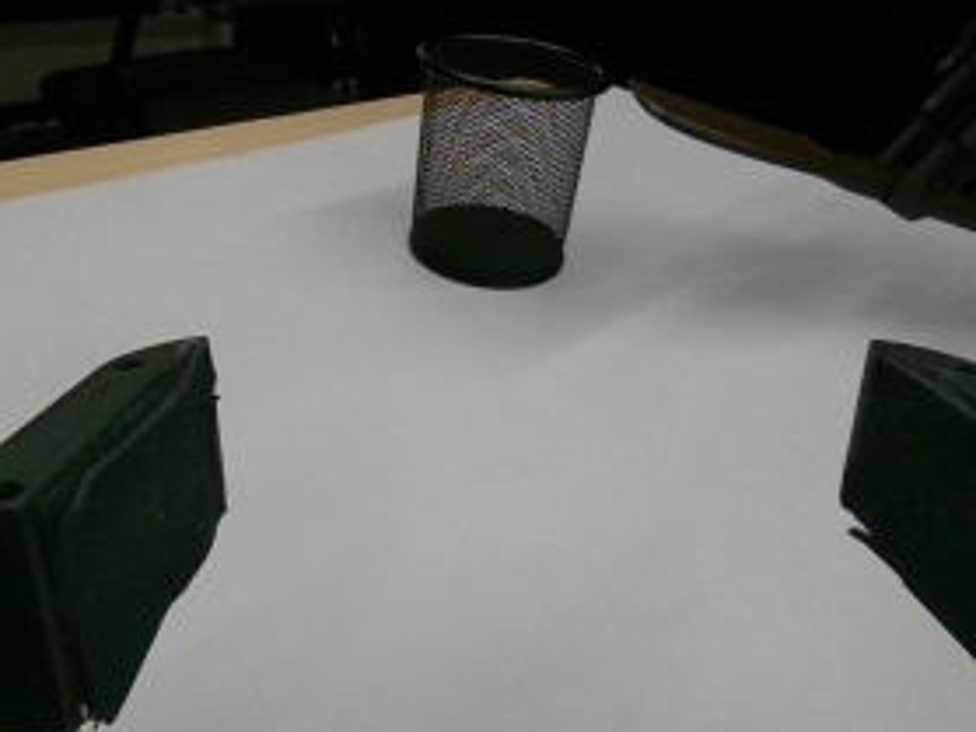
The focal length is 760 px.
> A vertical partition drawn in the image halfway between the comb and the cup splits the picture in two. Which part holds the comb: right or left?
right
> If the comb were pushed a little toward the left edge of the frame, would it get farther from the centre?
no
